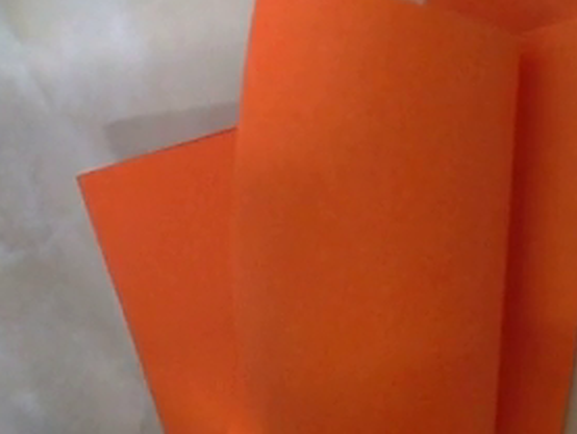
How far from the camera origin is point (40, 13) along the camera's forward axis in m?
0.125

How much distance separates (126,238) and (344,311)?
0.051 m

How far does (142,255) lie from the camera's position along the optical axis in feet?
0.394

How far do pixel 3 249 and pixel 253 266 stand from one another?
0.083 m

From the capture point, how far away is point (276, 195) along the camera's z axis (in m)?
0.081

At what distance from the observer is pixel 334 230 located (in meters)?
0.079

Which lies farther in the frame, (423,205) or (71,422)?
(71,422)

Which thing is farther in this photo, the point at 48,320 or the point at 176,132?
the point at 48,320

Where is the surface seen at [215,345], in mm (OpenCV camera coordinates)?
(-10, 18, 114)

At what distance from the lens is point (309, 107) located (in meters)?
0.078

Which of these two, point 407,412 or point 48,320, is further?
point 48,320

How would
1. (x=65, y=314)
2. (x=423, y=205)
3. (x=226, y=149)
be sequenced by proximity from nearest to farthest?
(x=423, y=205)
(x=226, y=149)
(x=65, y=314)

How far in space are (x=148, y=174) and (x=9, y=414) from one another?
80 mm

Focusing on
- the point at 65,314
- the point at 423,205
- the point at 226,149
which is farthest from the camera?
the point at 65,314

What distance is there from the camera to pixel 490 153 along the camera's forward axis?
7.6 cm

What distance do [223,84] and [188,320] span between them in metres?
0.035

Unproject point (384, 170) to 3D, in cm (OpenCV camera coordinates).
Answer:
(0.9, -0.4, 7.6)

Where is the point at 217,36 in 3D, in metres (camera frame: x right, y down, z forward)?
(-0.009, -0.022, 0.102)

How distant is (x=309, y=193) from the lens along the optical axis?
0.079 m

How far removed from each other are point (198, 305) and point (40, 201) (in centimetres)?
4.1

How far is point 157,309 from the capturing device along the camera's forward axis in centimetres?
12.1

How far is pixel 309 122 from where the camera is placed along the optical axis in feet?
0.256
